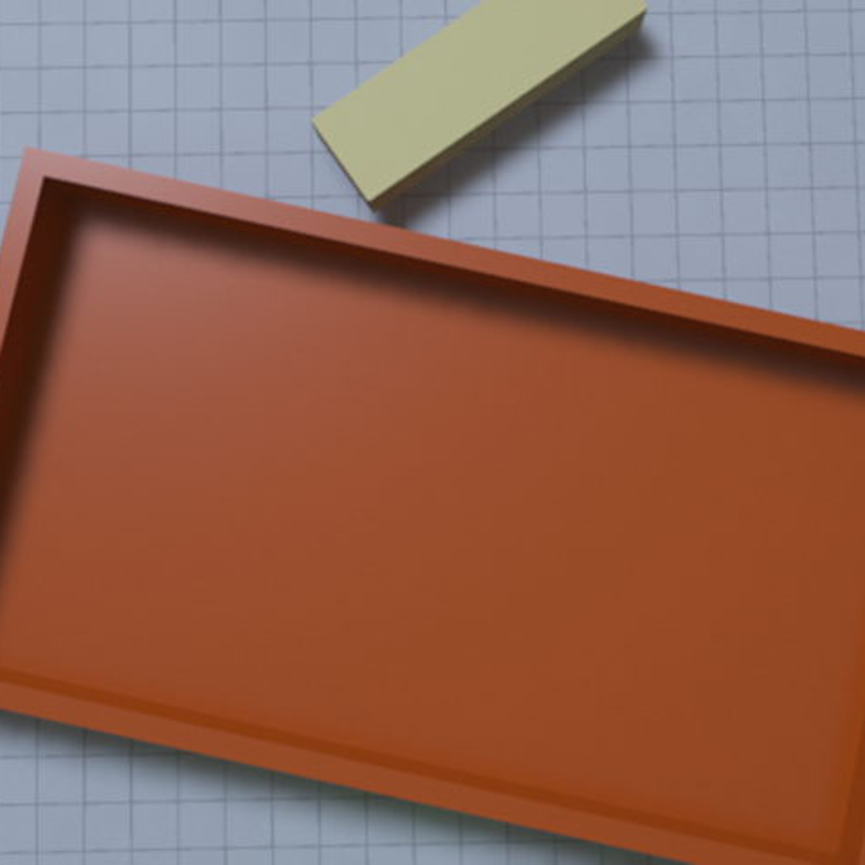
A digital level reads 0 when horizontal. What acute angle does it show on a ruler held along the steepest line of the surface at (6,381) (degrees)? 90
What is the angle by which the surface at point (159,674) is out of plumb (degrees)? 90
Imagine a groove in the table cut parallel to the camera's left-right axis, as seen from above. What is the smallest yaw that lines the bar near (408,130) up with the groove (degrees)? 35
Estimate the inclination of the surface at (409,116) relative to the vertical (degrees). 90
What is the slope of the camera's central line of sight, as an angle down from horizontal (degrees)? 86
